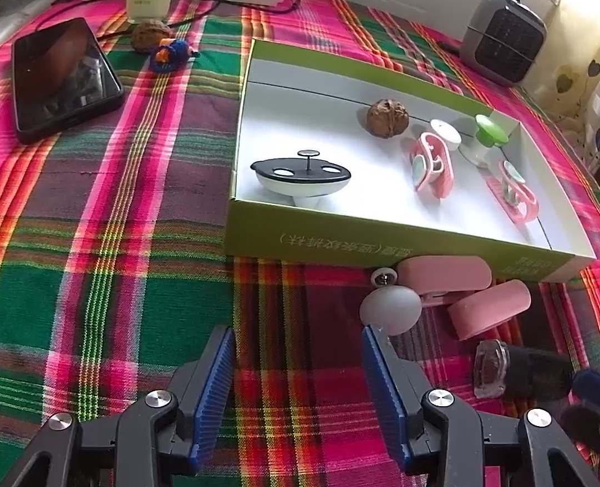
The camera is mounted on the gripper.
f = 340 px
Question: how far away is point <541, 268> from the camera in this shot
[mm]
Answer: 172 millimeters

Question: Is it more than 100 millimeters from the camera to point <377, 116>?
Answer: yes

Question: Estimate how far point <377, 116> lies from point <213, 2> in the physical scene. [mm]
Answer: 268 millimeters

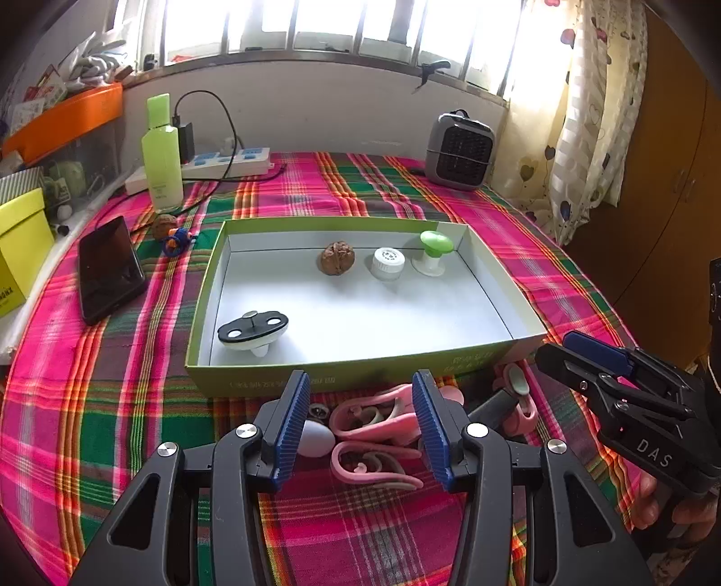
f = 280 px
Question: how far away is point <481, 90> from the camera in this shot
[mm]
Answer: 504 millimeters

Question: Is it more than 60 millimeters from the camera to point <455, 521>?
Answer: yes

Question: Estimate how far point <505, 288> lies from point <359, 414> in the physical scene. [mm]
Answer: 170 millimeters

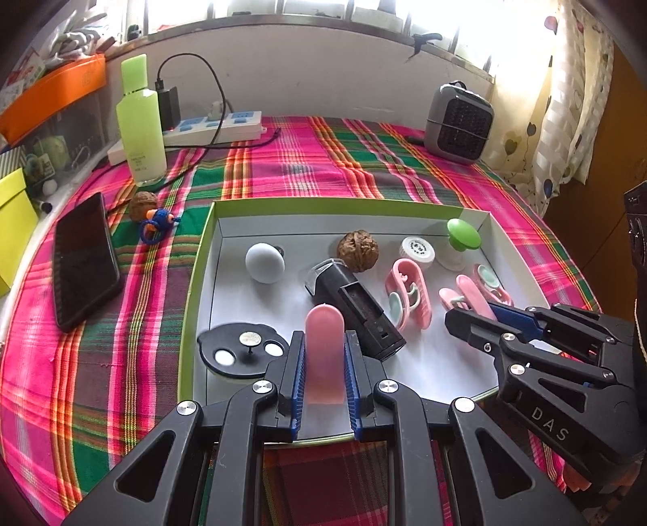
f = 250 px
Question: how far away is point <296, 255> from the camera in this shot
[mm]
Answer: 176 millimeters

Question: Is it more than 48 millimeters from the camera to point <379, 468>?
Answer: yes

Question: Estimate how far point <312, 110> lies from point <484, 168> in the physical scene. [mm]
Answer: 378 millimeters

